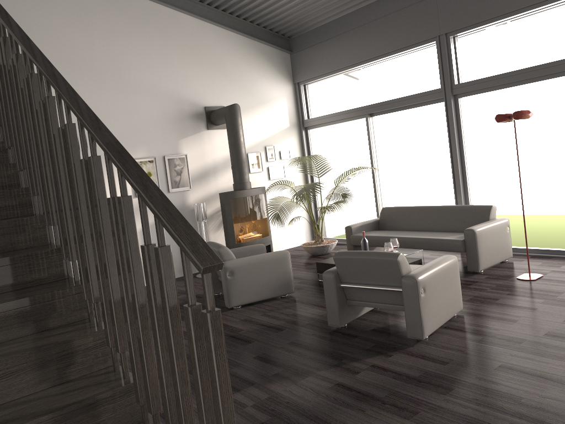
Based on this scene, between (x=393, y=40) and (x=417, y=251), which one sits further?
(x=393, y=40)

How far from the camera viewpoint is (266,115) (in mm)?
8916

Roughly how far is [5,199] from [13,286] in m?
0.72

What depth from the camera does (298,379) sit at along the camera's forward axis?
11.5ft

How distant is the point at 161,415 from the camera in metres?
3.21

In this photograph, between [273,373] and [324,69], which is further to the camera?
[324,69]

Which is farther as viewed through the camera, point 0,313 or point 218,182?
point 218,182

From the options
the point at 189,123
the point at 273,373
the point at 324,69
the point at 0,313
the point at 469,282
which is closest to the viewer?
the point at 0,313

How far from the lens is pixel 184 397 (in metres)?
1.63

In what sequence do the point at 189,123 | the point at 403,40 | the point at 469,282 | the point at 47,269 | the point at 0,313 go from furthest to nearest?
the point at 189,123 → the point at 403,40 → the point at 469,282 → the point at 47,269 → the point at 0,313

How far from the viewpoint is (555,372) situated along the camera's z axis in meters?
3.13

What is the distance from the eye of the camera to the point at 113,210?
190cm

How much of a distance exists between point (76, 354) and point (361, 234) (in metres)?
5.30

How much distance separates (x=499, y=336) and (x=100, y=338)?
3010mm

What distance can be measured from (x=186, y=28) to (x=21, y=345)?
265 inches

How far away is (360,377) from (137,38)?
6.10 m

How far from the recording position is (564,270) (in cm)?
541

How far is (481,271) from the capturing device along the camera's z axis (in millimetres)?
5744

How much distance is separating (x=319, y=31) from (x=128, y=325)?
7.60m

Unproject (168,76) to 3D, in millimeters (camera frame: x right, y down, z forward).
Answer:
(-1811, -1844, 7736)

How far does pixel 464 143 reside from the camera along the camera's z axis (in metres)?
6.89

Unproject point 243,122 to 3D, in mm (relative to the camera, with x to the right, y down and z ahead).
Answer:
(-684, -1234, 8596)

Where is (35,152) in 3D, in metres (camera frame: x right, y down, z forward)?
(-1.39, -0.23, 2.75)
